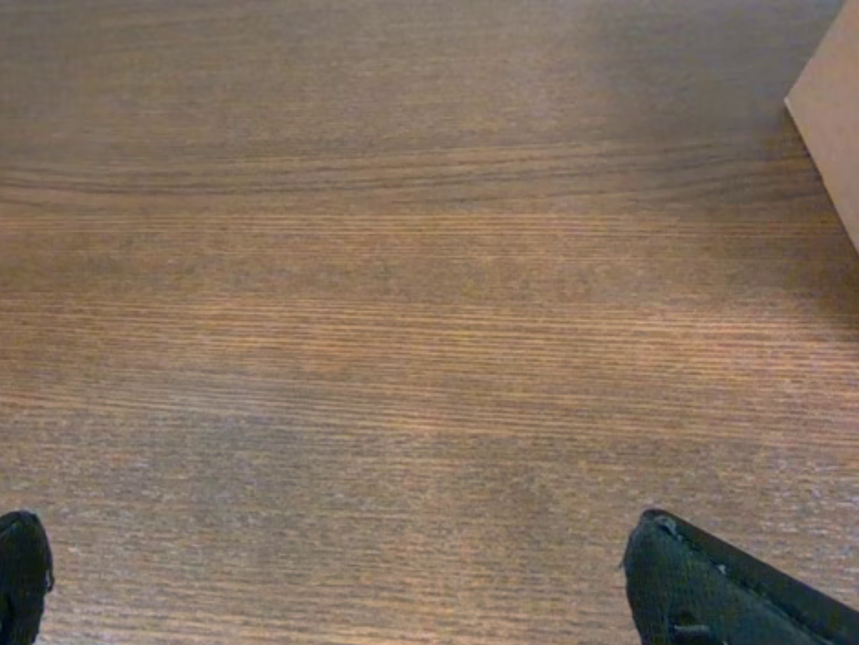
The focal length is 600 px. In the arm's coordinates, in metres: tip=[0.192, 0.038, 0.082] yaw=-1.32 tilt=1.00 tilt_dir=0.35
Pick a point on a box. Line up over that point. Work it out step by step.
Box: at (858, 101)
Spot straight below the gripper: (388, 605)
Gap right in the picture ~ 0.172 m
Gap up in the picture ~ 0.155 m
Picture right, in the arm's axes = (cos(yaw), sin(yaw)) = (cos(-1.32), sin(-1.32)) = (0.248, -0.969)
Picture up, in the arm's axes = (-sin(yaw), cos(yaw)) = (0.969, 0.248)
Move = gap right * picture right + gap up * picture up = 0.172 * (0.248, -0.969) + 0.155 * (0.969, 0.248) = (0.193, -0.128) m
New position = tip + move = (0.192, 0.038) + (0.193, -0.128) = (0.385, -0.090) m
Length of the move = sqrt(0.193**2 + (-0.128)**2) = 0.232 m
Lined up already (within 0.02 m)? 0.232 >= 0.02, so no
